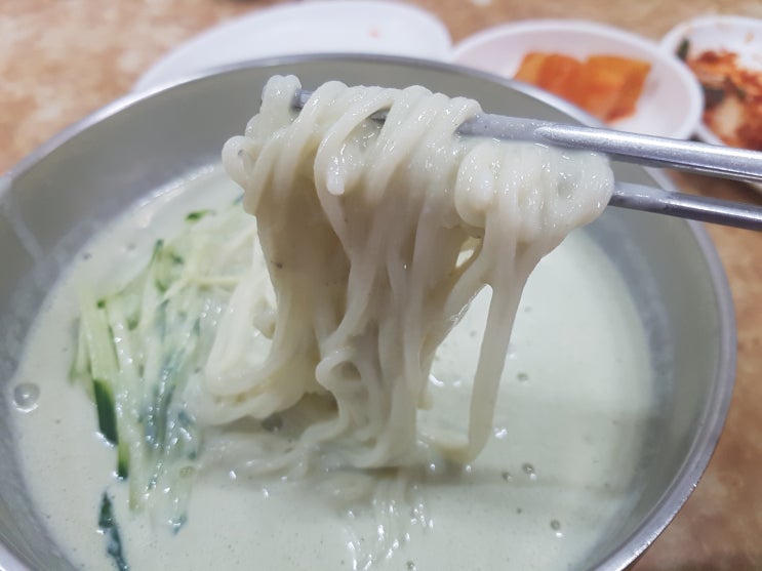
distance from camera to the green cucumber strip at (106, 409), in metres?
About 0.291m
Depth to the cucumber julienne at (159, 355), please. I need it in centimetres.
About 30.0cm
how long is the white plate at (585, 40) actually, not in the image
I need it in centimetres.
About 9.6cm
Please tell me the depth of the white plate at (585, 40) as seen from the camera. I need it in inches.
About 17.0in
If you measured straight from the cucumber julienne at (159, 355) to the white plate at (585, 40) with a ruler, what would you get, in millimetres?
About 229mm
